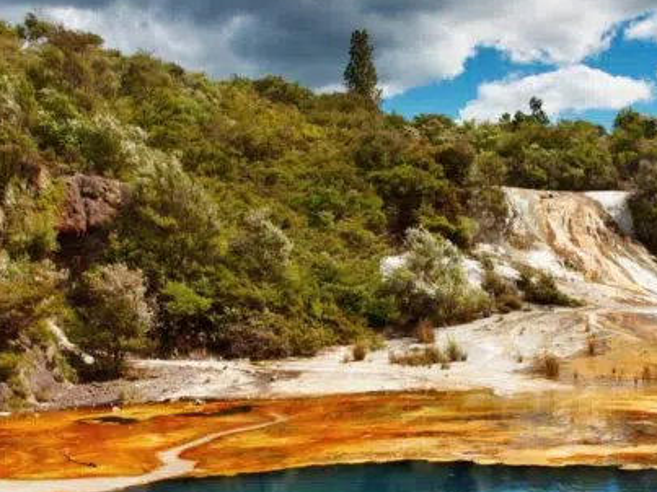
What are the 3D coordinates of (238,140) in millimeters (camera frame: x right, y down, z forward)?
(-4130, -4941, 38938)

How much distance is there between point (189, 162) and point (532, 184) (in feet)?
84.8

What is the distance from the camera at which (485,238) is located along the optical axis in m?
37.0

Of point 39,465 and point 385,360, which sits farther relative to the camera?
point 385,360

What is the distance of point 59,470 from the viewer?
1143 cm

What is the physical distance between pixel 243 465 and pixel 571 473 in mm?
4607

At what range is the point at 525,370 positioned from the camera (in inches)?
823

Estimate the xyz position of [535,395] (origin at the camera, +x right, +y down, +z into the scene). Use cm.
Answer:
(460, 332, 1734)

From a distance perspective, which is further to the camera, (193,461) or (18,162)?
(18,162)

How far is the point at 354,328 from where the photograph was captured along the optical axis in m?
25.2

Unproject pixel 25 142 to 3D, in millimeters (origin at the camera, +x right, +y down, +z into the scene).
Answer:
(-8192, -2805, 23298)

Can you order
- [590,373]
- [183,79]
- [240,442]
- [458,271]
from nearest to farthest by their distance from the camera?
1. [240,442]
2. [590,373]
3. [458,271]
4. [183,79]

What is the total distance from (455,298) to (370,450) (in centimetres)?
1467

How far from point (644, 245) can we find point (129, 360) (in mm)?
29255

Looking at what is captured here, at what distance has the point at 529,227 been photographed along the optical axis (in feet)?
125

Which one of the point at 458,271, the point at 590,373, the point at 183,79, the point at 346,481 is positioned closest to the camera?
the point at 346,481

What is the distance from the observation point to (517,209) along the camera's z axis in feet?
128

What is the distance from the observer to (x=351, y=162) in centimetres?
3877

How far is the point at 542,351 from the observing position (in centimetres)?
2304

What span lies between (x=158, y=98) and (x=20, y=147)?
57.6ft

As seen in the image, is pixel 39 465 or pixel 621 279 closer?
pixel 39 465

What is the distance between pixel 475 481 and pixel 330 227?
863 inches

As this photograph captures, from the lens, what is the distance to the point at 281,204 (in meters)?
32.9
